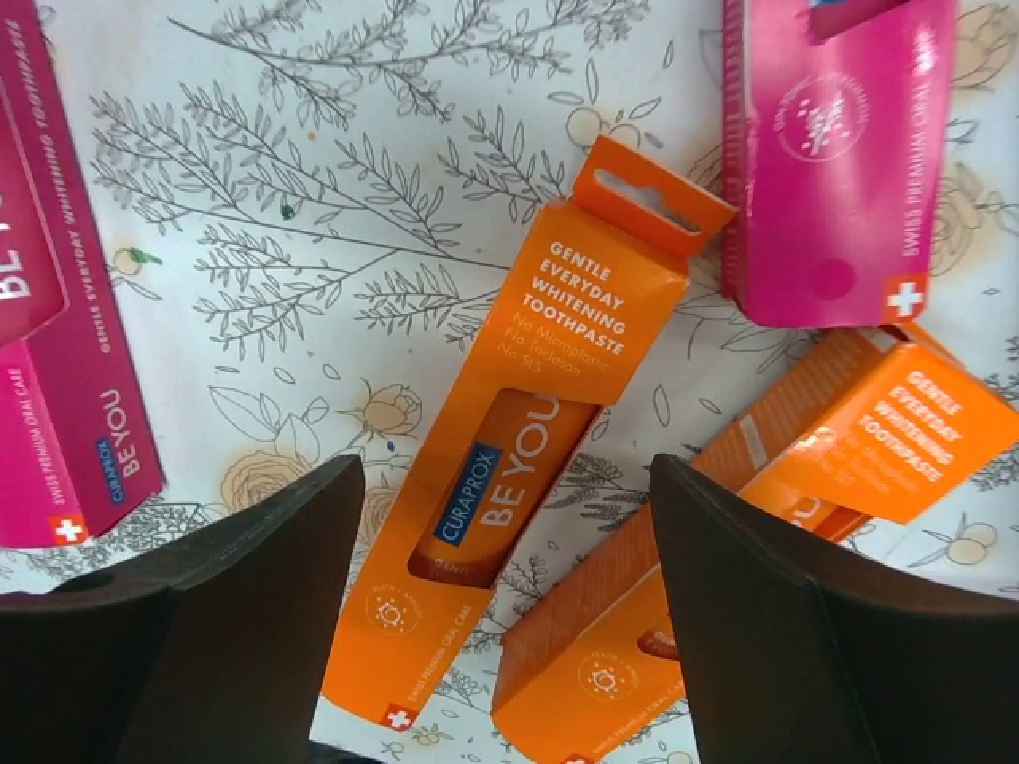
The real-world width of the orange carton at pixel column 596, row 282 is close to 3.5 cm.
The orange carton at pixel column 596, row 282 lies at a distance from the pink carton at pixel column 836, row 88 of about 5.8 cm.
